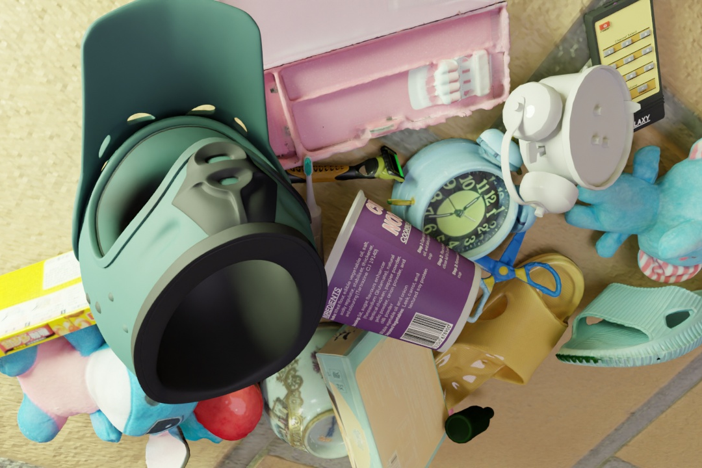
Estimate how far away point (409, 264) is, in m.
0.469
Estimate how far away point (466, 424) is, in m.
0.681
